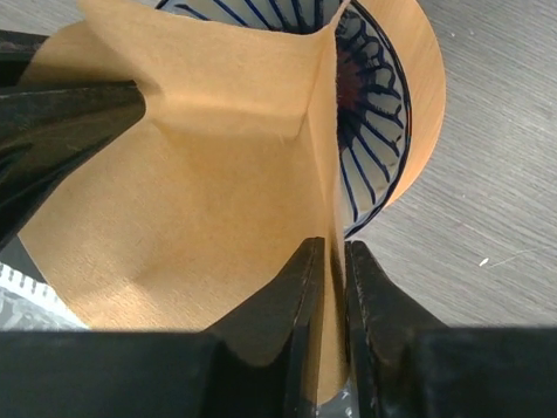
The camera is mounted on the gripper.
[INFO] point column 57, row 82 z-depth: 12.8 centimetres.
[INFO] nearer to lens (point column 426, row 80 / point column 453, row 107): Point column 426, row 80.
[INFO] point column 125, row 162 depth: 15.6 centimetres.
[INFO] deeper object, point column 453, row 110 vs point column 114, row 413: Point column 453, row 110.
[INFO] point column 219, row 259 observed depth: 16.0 centimetres.
